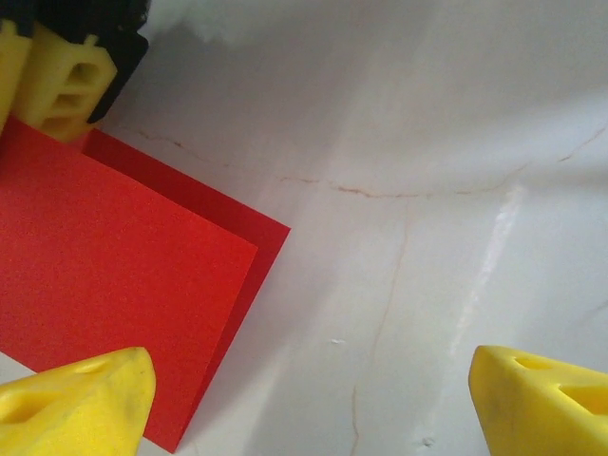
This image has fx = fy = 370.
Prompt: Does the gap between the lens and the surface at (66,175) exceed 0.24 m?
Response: No

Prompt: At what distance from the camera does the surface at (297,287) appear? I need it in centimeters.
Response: 15.0 cm

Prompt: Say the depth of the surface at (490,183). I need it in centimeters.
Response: 15.1 cm

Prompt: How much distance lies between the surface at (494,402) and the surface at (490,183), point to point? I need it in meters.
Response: 0.095 m

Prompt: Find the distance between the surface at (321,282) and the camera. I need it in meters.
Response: 0.150 m

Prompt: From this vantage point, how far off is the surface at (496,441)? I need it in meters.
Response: 0.083 m

